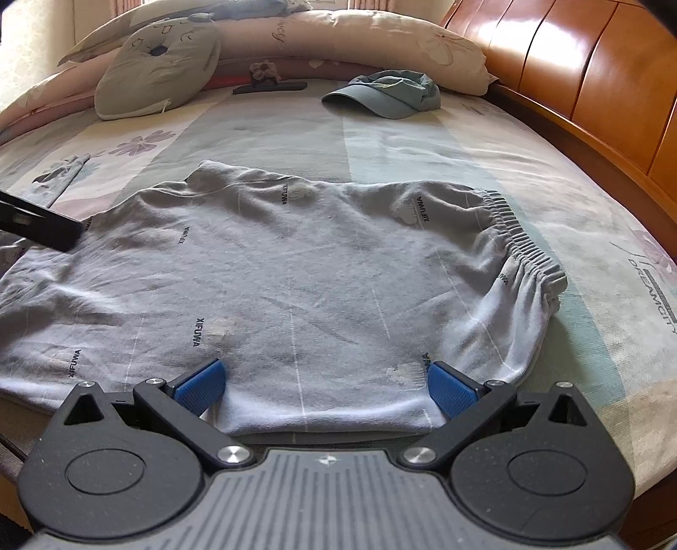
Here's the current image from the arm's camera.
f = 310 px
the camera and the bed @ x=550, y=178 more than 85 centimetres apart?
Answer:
no
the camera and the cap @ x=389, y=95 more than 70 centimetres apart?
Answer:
no
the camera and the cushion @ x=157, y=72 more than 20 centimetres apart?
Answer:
yes
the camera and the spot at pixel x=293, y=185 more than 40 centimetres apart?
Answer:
no
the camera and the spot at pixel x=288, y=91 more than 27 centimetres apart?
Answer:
yes
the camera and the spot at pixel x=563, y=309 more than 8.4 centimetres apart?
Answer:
yes
